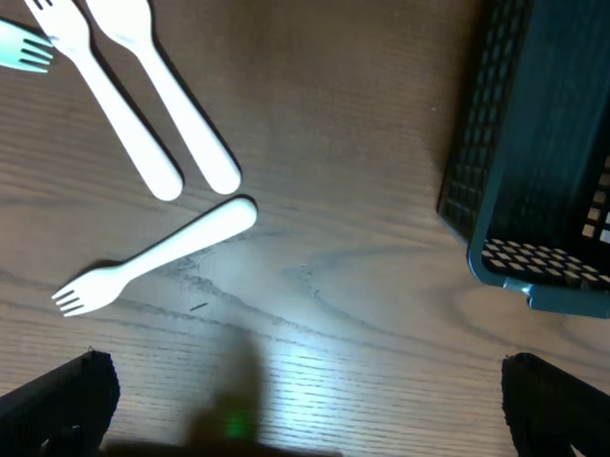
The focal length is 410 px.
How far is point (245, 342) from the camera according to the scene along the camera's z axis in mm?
314

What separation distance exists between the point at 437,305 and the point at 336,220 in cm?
10.6

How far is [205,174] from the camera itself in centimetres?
28.1

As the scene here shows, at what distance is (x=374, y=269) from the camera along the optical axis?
12.16 inches

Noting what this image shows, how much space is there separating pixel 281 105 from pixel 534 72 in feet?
0.572

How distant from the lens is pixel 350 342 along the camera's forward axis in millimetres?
321

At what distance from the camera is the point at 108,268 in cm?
29.1

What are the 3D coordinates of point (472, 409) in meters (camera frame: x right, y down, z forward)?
(0.140, 0.152, 0.345)

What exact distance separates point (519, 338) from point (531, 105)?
0.181m

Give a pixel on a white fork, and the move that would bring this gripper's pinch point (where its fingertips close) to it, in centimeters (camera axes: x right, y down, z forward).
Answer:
[154,254], offset (-10.5, -1.5, 19.6)

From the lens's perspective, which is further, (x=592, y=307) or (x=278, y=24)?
(x=278, y=24)

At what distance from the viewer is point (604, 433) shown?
0.062 metres

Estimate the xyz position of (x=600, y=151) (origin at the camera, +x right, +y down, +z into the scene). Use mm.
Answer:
(209, -54, 290)

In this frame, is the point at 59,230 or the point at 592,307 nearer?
the point at 592,307

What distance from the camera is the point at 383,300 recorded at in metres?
0.315

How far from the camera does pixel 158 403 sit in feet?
1.052

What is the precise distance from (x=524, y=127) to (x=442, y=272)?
0.387 ft

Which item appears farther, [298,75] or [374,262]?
[374,262]
